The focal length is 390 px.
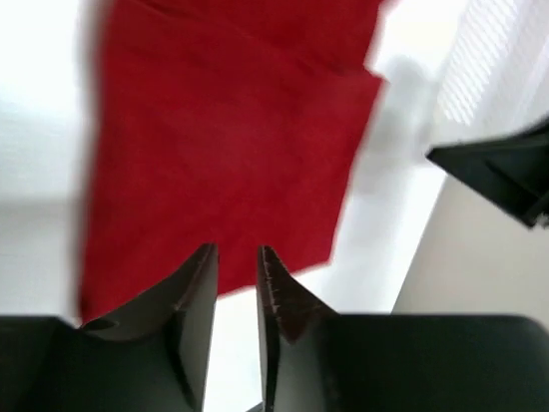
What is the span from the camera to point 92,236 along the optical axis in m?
0.233

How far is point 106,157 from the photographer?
0.718ft

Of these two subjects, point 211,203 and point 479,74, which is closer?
point 211,203

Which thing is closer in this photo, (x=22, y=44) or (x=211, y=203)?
(x=22, y=44)

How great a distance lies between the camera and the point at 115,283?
25.5cm

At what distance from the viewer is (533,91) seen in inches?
24.33

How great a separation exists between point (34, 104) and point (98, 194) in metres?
0.061

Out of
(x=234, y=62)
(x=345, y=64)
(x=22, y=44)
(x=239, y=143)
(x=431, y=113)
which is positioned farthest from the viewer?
(x=431, y=113)

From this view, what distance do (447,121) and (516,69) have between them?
160mm

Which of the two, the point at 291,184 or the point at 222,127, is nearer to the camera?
the point at 222,127

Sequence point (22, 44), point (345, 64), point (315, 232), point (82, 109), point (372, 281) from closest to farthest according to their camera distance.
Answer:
point (22, 44) → point (82, 109) → point (345, 64) → point (315, 232) → point (372, 281)

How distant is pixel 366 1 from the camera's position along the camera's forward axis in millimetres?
333

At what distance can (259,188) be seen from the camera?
32.3 centimetres

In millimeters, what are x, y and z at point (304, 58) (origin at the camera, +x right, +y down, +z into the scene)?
(23, -112, 300)

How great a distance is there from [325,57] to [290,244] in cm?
17.6

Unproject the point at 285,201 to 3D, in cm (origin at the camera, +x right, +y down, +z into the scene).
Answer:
(1.0, -0.5, 35.6)

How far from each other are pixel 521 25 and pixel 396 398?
0.716 meters

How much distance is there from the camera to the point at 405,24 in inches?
15.97

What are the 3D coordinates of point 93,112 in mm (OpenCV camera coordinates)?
(-97, -50, 204)

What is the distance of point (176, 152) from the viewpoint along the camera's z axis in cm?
25.1

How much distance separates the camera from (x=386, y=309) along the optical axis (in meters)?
0.772

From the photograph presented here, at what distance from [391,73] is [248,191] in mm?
221

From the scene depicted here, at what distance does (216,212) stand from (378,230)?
33.9 centimetres
